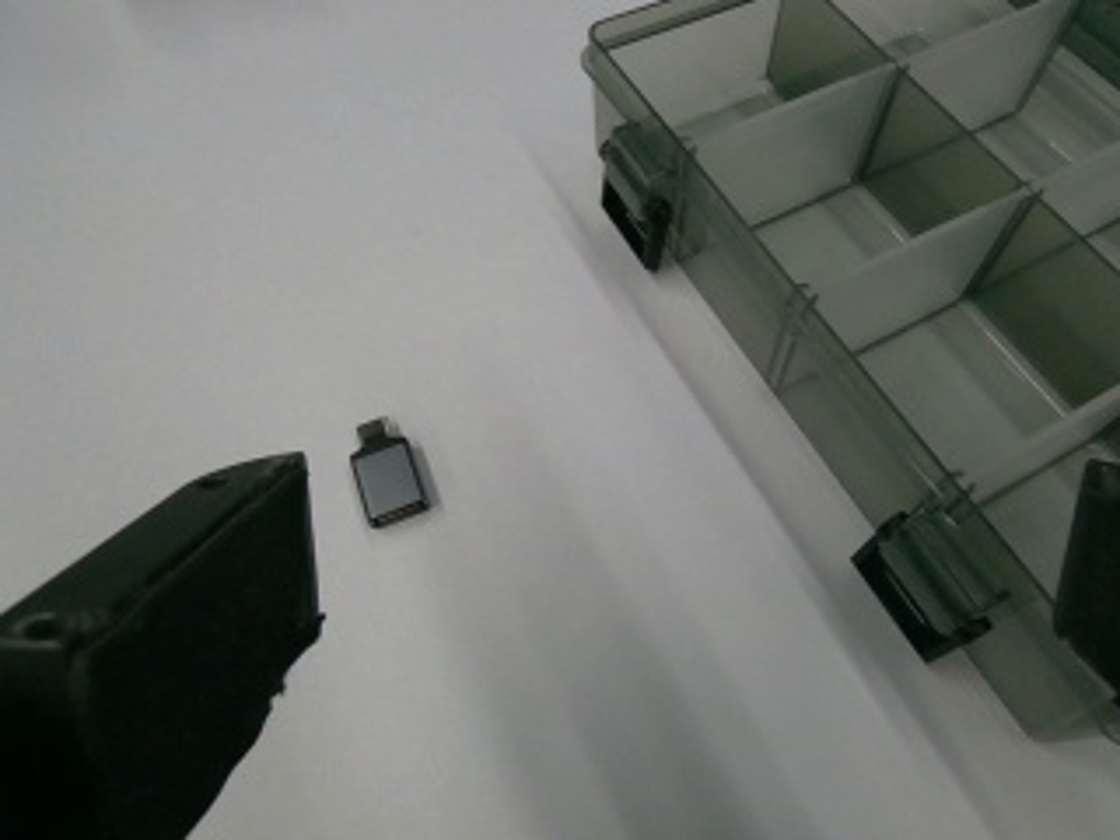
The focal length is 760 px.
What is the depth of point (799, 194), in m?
0.216
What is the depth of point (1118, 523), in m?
0.076
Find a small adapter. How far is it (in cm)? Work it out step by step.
Pixel: (390, 484)
Endpoints: (358, 480), (415, 461)
Span in pixels = sqrt((415 - 358)^2 + (480 - 461)^2) = 60 px
Physical span ≈ 1.4 cm
Distance = focal length * physical span / span in pixels = 760 * 1.4 / 60 = 17.7 cm
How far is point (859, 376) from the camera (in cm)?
15.0
